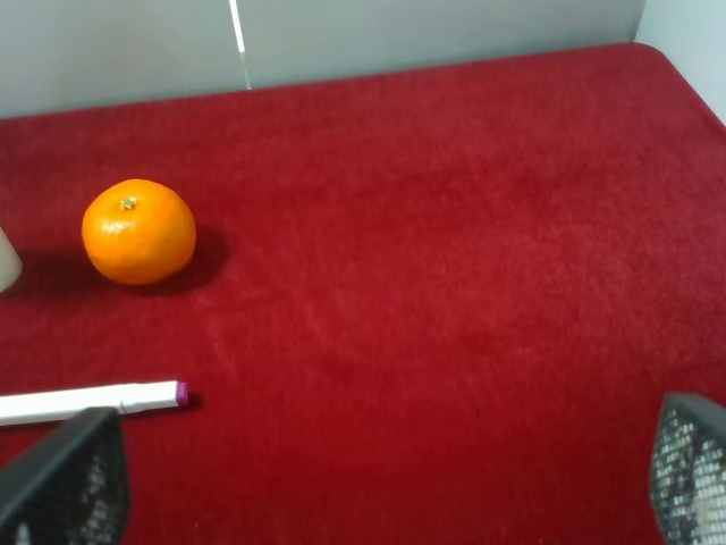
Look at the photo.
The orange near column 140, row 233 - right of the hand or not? No.
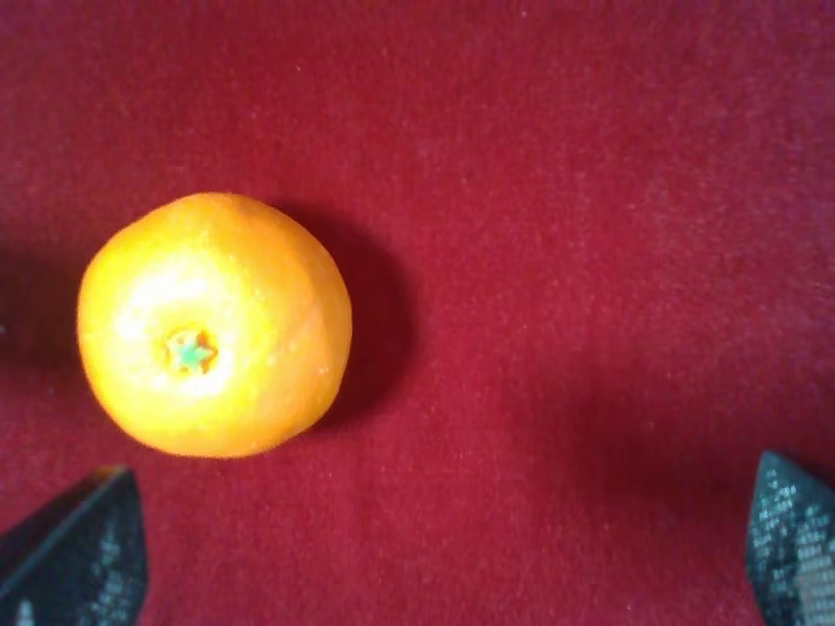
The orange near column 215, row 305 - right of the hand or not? No.
